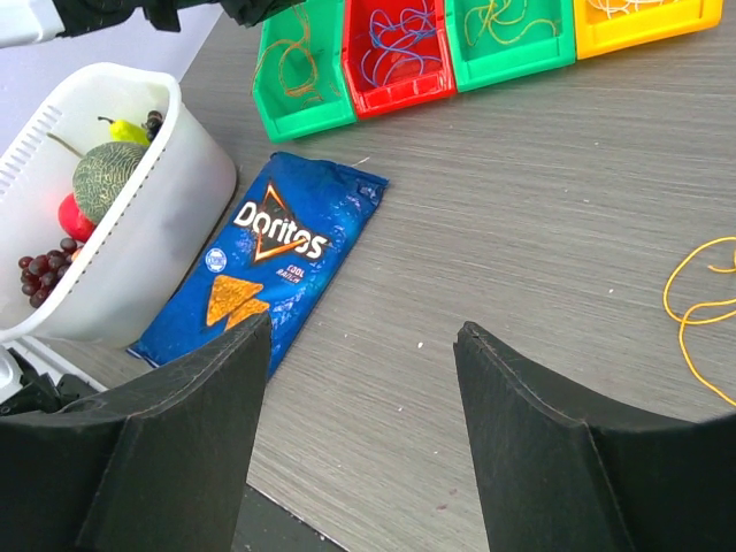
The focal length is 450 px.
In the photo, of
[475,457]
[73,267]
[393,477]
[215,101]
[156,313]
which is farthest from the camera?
[215,101]

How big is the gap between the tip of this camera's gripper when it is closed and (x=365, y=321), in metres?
0.311

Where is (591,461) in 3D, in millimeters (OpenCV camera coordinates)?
(30, 25, 60)

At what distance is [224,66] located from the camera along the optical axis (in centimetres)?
73.0

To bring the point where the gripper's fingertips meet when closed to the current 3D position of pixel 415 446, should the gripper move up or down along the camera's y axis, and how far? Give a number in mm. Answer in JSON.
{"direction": "down", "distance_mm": 133}

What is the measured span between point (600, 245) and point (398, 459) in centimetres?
26.1

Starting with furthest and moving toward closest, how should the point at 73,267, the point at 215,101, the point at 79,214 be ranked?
the point at 215,101
the point at 79,214
the point at 73,267

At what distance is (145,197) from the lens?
1.546 feet

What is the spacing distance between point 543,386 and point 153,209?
493 mm

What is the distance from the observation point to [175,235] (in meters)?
0.531

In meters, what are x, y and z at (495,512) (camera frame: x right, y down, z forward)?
(0.029, 0.055, 0.104)

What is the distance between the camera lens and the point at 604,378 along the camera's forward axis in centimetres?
35.8

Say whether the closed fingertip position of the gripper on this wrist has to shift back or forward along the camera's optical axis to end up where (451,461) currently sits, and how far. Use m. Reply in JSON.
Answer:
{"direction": "forward", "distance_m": 0.230}

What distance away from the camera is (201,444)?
3.58 inches

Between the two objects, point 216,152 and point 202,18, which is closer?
point 216,152

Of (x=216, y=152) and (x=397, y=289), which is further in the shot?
(x=216, y=152)

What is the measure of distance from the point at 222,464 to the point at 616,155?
0.444m

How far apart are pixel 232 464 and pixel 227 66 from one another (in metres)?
0.754

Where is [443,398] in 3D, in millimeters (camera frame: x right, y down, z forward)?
(66, 110, 401)

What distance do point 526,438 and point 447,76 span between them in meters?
0.469

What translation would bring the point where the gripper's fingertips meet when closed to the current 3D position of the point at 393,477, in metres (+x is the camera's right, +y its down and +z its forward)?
(0.024, 0.159, 0.242)

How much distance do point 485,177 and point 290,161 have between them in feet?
0.768

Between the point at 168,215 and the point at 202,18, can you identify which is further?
the point at 202,18

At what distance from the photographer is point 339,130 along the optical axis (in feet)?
1.880

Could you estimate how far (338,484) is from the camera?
408mm

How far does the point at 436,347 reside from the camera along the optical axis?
1.381 feet

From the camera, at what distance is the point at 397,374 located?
1.397ft
